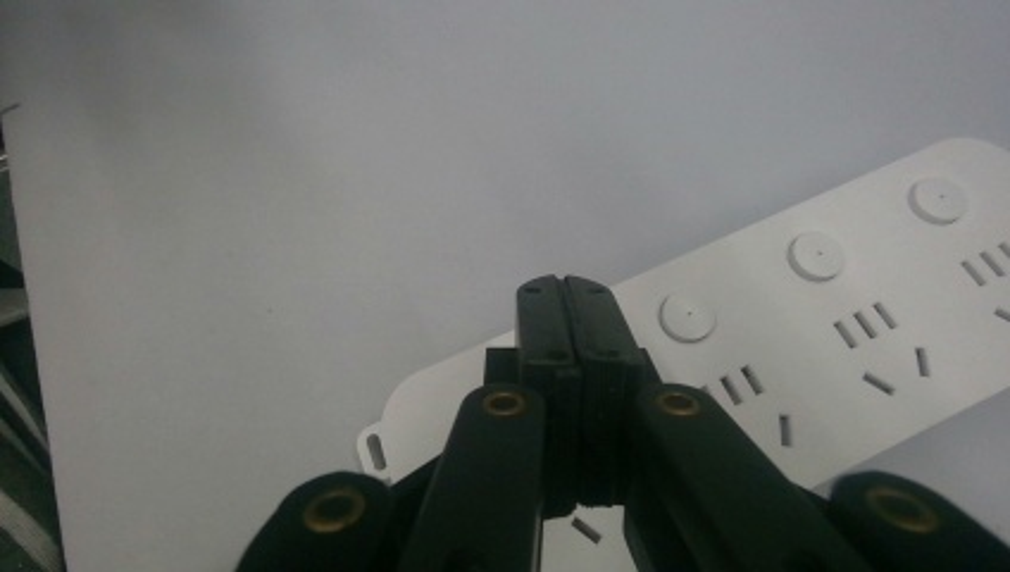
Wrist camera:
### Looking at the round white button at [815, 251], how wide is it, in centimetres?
1.4 cm

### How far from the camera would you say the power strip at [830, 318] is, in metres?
0.141 m

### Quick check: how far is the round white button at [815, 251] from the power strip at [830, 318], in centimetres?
2.0 cm

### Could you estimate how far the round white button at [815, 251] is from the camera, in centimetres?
14.7 cm

